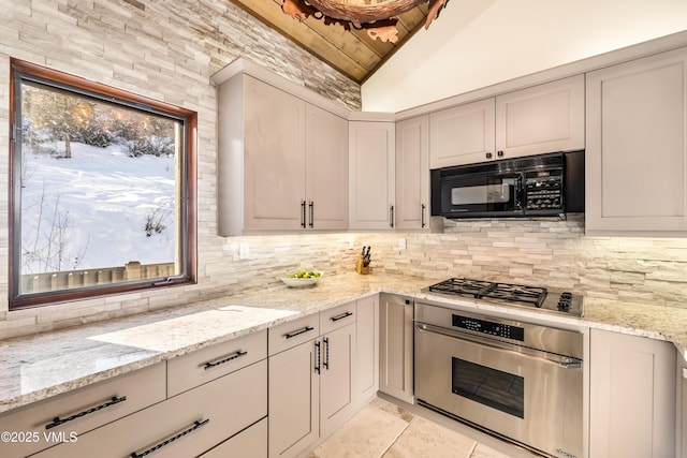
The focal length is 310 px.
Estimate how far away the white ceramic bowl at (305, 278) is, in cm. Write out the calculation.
Endpoints: (281, 278), (321, 278)
Physical size ≈ 30.5 cm
Size in pixels = 321 - 281 = 40 px
Depth = focal length × physical size / size in pixels = 310 × 30.5 / 40 = 236.4 cm
